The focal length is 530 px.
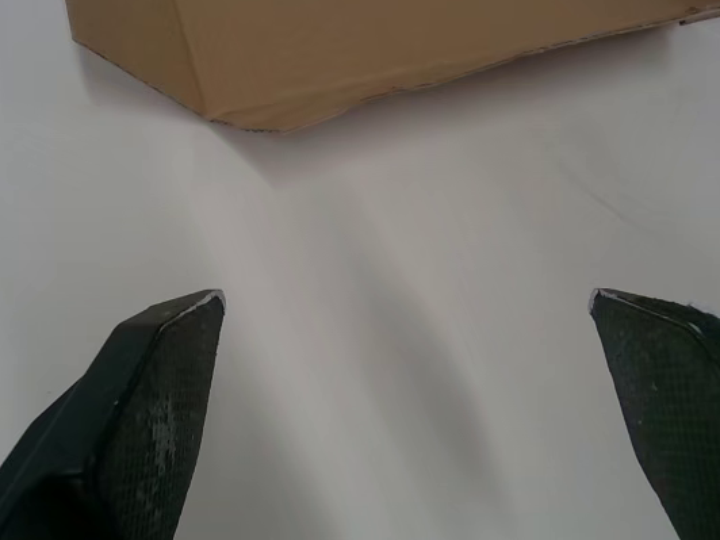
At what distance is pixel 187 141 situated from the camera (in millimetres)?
185

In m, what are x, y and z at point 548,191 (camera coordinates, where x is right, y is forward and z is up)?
(0.073, 0.208, 0.030)

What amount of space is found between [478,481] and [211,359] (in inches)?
3.70

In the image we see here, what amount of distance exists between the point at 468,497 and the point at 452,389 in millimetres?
30

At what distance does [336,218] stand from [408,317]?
4.1 centimetres

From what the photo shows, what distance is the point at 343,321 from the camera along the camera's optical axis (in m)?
0.169

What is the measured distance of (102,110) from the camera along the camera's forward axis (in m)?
0.190

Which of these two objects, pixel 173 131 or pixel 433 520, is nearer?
pixel 433 520

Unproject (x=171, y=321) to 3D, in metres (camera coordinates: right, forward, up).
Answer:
(-0.026, 0.076, -0.007)

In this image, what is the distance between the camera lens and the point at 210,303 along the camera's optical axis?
0.305ft

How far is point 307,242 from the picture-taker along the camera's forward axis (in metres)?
0.178

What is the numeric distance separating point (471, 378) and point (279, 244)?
0.074 meters

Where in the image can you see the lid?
(332, 14)

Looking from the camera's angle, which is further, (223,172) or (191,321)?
(223,172)

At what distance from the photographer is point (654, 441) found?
0.081m

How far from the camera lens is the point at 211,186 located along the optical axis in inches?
7.12

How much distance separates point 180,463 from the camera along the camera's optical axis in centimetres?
7.8

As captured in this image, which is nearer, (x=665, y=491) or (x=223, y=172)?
(x=665, y=491)
